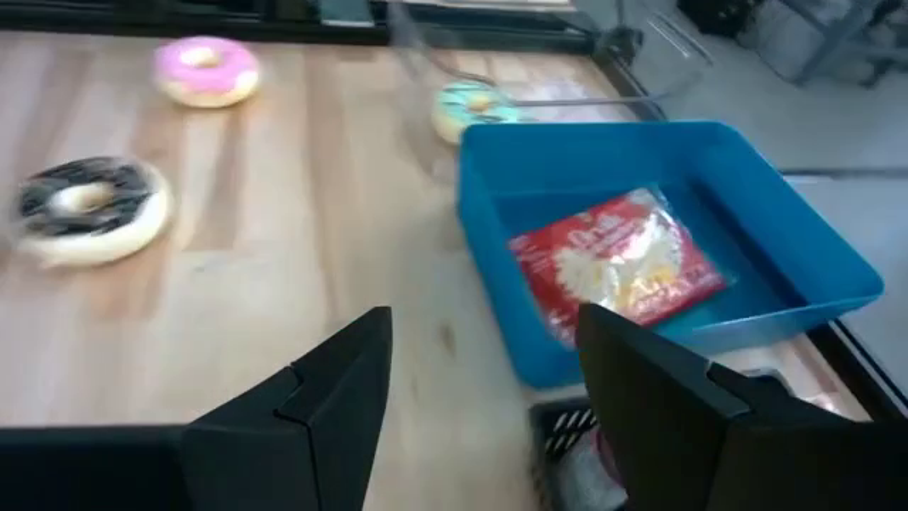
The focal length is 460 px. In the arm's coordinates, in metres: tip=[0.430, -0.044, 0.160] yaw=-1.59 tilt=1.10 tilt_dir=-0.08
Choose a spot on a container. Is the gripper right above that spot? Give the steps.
Container: at (541, 169)
Going straight down, the gripper lands at: (435, 510)
Offset right in the picture ≈ 0.078 m
Offset up in the picture ≈ 0.248 m
Picture right, in the arm's axes = (cos(yaw), sin(yaw)) = (cos(-1.59), sin(-1.59)) = (-0.019, -1.000)
Picture up, in the arm's axes = (-sin(yaw), cos(yaw)) = (1.000, -0.019)
Move = offset right * picture right + offset up * picture up = 0.078 * (-0.019, -1.000) + 0.248 * (1.000, -0.019) = (0.247, -0.083) m
Goal = tip + move = (0.430, -0.044) + (0.247, -0.083) = (0.677, -0.127) m
Length of the move = sqrt(0.247^2 + (-0.083)^2) = 0.261 m
Lined up (within 0.02 m)? 0.261 >= 0.02, so no
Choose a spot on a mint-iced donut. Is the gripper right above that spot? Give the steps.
Mint-iced donut: at (471, 104)
Going straight down, the gripper lands at: (435, 510)
Offset right in the picture ≈ 0.020 m
Offset up in the picture ≈ 0.312 m
Picture right, in the arm's axes = (cos(yaw), sin(yaw)) = (cos(-1.59), sin(-1.59)) = (-0.019, -1.000)
Picture up, in the arm's axes = (-sin(yaw), cos(yaw)) = (1.000, -0.019)
Move = offset right * picture right + offset up * picture up = 0.020 * (-0.019, -1.000) + 0.312 * (1.000, -0.019) = (0.312, -0.026) m
Goal = tip + move = (0.430, -0.044) + (0.312, -0.026) = (0.742, -0.070) m
Length of the move = sqrt(0.312^2 + (-0.026)^2) = 0.313 m
Lined up (within 0.02 m)? 0.313 >= 0.02, so no
